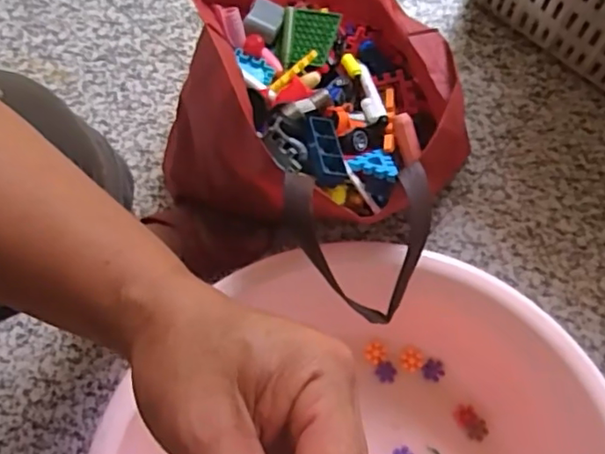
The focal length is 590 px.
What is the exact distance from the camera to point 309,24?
0.647m

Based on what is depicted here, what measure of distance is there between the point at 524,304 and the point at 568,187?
31.2cm

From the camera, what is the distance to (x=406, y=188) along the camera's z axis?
491 millimetres

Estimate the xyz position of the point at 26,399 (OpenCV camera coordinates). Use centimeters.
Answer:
(-32.6, 20.5, 69.1)

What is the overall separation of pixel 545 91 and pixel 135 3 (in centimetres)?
62.9

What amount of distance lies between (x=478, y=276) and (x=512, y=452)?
231 mm

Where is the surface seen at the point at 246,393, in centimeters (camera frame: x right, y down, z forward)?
(-1.8, 5.4, 18.8)

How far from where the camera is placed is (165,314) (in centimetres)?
20.9

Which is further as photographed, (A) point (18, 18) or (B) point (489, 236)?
(A) point (18, 18)

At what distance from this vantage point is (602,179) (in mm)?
800

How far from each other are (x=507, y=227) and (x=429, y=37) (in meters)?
0.307

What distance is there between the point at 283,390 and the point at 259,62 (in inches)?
19.66

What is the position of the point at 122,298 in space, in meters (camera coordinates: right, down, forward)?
(-0.067, 0.027, 0.217)

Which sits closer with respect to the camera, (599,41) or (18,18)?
(599,41)

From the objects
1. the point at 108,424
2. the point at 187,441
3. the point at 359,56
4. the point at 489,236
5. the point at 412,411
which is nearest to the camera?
the point at 187,441

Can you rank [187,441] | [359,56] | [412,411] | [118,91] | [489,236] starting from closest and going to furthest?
[187,441], [359,56], [412,411], [489,236], [118,91]

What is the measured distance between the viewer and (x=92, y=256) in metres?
0.226

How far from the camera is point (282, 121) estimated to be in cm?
54.4

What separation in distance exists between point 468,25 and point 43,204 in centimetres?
80.5

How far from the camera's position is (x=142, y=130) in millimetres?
826

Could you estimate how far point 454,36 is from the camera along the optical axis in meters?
0.883

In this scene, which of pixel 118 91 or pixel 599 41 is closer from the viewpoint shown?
pixel 599 41

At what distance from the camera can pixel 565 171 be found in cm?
80.4
